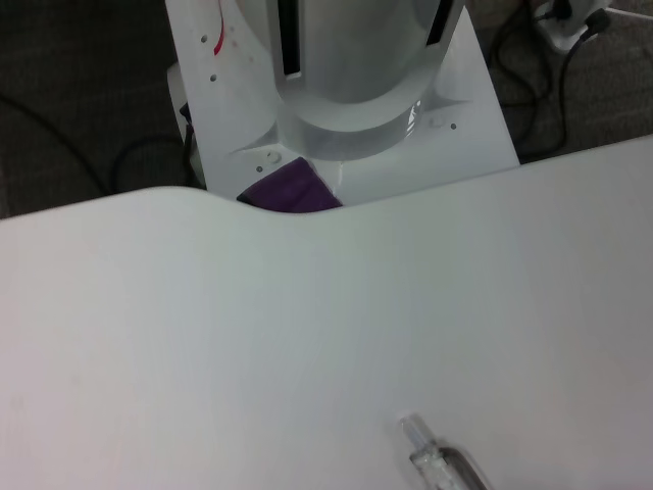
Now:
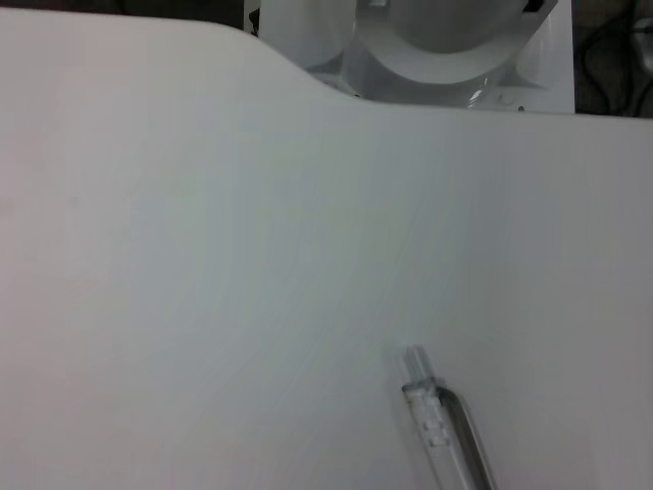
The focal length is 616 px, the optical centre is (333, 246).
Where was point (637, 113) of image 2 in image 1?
[561, 92]
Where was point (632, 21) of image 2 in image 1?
[531, 11]
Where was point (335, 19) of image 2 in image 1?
[260, 96]
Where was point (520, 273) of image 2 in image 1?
[481, 323]
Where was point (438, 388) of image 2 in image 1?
[440, 449]
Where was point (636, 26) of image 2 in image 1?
[536, 14]
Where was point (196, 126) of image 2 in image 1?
[167, 279]
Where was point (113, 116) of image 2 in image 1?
[93, 293]
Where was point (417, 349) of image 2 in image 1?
[414, 419]
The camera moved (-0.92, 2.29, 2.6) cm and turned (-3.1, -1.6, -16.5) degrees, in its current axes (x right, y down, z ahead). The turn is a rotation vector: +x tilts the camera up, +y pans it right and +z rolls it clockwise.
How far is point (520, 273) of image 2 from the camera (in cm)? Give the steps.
Same point in image 1: (481, 323)
Lens distortion: small
With the camera's turn undone = (481, 323) rotated by (3.1, 1.6, 16.5) degrees = (475, 331)
Parallax in y = 331 - 273 = 58 px
Pixels from centre = 331 - 246 = 85 px
Depth = (focal length · move down - pixels from centre · move ahead) / parallax = (616 · 2.29 - 85 · 2.6) / 58 = (1410.64 - 221) / 58 = 1189.64 / 58 = 20.5 cm
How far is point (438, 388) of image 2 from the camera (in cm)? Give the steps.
Same point in image 1: (440, 449)
Lens distortion: small
With the camera's turn undone = (440, 449) rotated by (3.1, 1.6, 16.5) degrees = (399, 438)
Parallax in y = 438 - 388 = 50 px
Pixels from centre = 438 - 246 = 192 px
Depth = (focal length · move down - pixels from centre · move ahead) / parallax = (616 · 2.29 - 192 · 2.6) / 50 = (1410.64 - 499.2) / 50 = 911.44 / 50 = 18.2 cm
